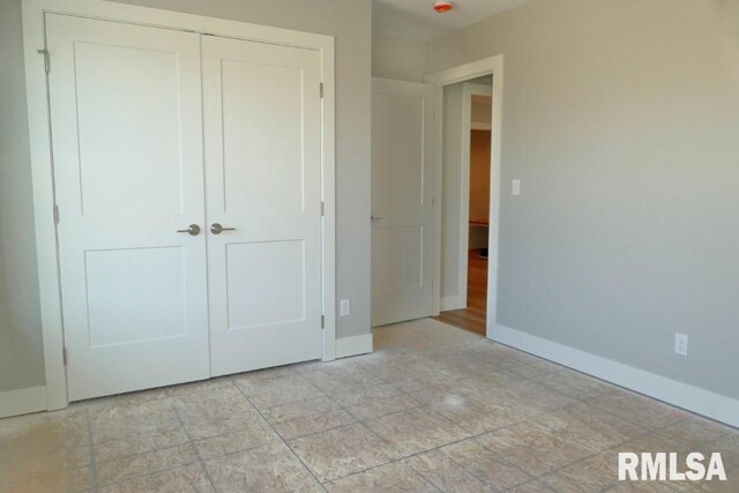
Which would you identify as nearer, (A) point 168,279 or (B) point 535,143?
(A) point 168,279

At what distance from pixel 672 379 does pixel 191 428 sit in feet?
8.42

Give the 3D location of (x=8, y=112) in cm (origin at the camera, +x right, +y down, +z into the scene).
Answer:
(-177, -66, 251)

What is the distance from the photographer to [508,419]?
2623mm

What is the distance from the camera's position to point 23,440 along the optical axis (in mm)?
2389

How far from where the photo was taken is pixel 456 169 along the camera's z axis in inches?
187

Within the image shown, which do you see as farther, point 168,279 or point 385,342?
point 385,342

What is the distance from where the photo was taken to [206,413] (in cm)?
269

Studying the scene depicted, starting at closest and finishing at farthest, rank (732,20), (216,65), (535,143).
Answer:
(732,20)
(216,65)
(535,143)

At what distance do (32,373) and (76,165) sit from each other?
111 centimetres

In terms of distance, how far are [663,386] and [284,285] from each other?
2301mm

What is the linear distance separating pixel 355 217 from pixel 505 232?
1162mm

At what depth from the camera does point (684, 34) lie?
2672mm

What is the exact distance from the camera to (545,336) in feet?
11.7

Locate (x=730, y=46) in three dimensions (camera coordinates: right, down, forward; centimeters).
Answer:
(176, -97, 249)

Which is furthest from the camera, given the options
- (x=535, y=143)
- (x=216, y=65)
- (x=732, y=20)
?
(x=535, y=143)

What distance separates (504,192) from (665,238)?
4.09 ft

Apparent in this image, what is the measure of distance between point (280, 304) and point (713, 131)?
2.60 metres

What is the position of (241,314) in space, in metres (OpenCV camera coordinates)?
(-0.80, 0.43, 3.20)

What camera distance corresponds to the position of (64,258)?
2.68m

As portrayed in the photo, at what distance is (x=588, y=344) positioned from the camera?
129 inches

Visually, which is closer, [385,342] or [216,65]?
[216,65]

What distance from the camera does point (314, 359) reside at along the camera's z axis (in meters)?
3.49
